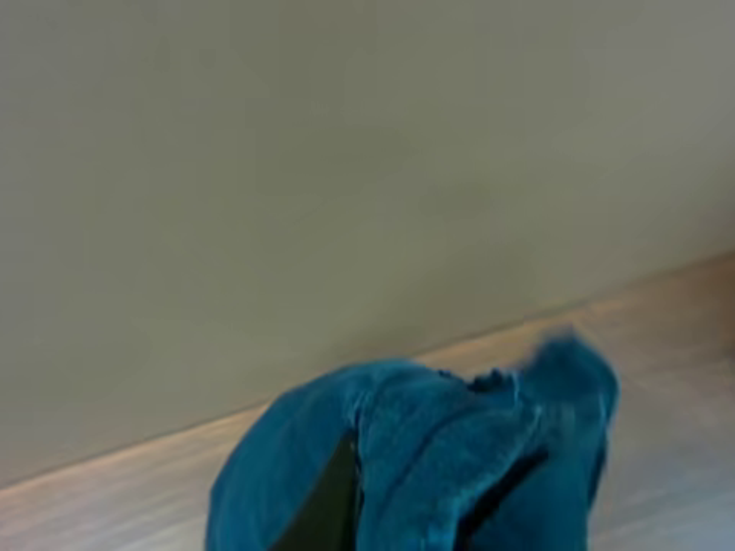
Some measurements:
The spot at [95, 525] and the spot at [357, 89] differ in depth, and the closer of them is the spot at [357, 89].
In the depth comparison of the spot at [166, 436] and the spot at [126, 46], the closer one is the spot at [126, 46].
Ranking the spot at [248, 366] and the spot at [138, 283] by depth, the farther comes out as the spot at [248, 366].
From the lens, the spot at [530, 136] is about 38 cm away.
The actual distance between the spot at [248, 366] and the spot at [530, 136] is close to 34 cm.
